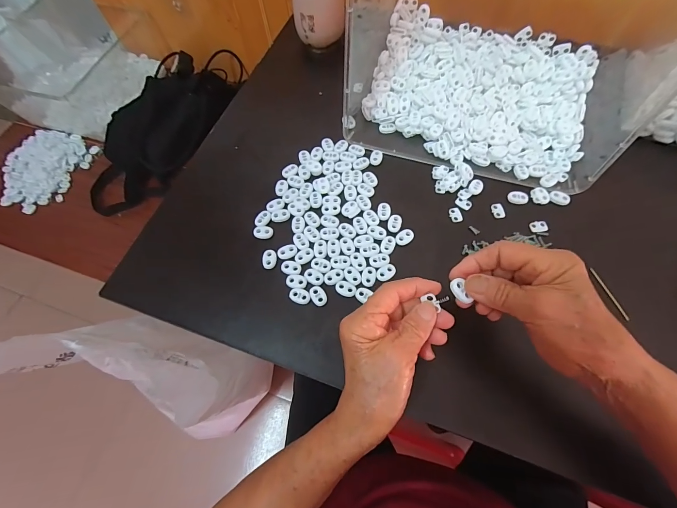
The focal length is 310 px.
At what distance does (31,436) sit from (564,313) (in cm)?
141.3

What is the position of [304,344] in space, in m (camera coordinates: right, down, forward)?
(-0.035, 0.092, 0.315)

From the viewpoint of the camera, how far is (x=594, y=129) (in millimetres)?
374

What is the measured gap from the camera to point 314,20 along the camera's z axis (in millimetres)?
456

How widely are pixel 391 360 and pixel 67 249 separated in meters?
0.804

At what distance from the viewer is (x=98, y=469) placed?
1.150 metres

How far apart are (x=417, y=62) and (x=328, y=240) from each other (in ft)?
0.883

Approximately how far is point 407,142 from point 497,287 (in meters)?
0.247

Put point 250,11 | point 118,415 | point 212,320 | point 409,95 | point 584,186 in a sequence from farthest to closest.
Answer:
point 118,415 > point 250,11 > point 409,95 > point 584,186 > point 212,320

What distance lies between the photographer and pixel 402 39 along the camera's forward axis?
40.4cm

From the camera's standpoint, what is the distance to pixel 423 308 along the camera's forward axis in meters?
0.250

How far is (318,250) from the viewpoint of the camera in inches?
13.79

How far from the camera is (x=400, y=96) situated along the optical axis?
40.8 centimetres

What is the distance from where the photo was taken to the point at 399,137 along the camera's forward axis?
415 mm

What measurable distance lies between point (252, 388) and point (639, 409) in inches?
23.31

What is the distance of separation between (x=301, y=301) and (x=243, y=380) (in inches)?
12.36

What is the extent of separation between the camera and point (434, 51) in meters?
0.401

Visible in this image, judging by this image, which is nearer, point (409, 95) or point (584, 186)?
point (584, 186)

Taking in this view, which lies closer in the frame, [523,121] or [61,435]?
[523,121]

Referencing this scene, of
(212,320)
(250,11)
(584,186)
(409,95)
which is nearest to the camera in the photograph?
(212,320)

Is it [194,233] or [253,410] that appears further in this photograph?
[253,410]

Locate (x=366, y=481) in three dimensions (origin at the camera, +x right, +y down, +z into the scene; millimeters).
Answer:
(32, 258, 350)

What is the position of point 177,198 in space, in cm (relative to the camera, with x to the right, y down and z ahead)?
(-19.6, -6.8, 37.6)
